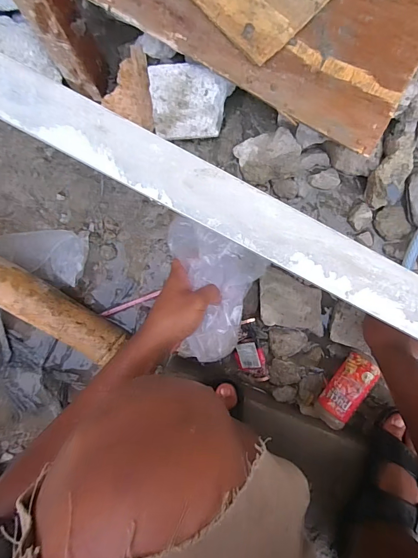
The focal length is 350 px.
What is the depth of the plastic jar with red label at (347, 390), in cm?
56.1
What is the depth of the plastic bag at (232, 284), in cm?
43.4
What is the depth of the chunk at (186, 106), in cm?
53.0
